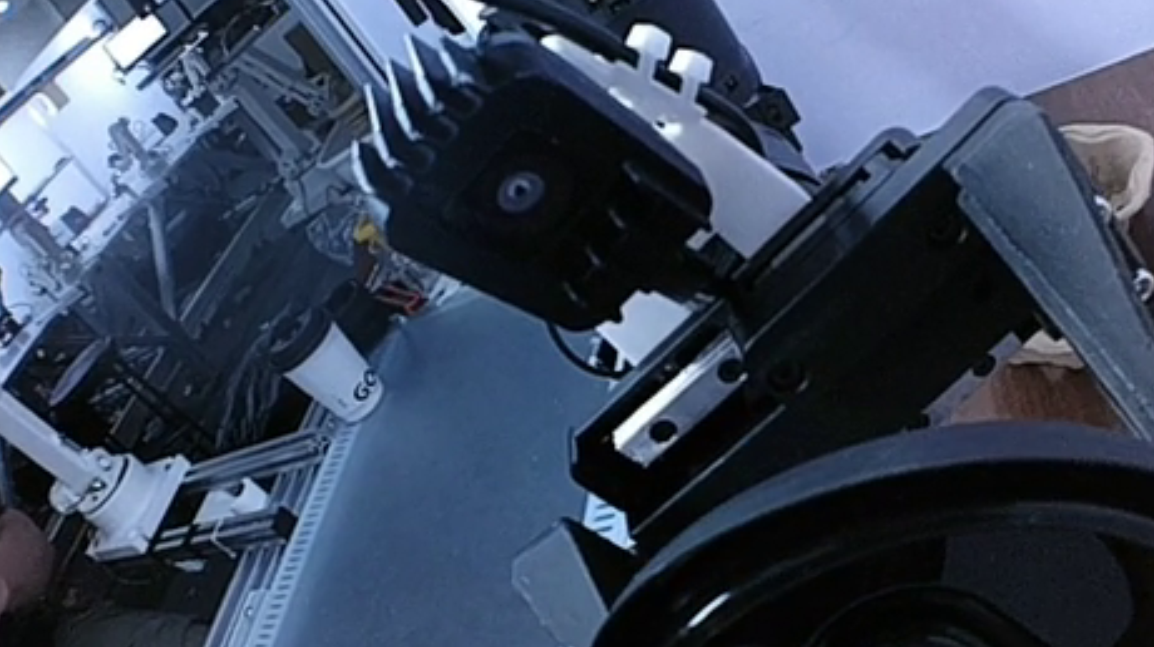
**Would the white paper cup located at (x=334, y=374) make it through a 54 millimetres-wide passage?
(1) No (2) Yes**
1

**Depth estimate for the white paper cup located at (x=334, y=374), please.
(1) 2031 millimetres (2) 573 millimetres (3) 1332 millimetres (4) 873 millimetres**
4

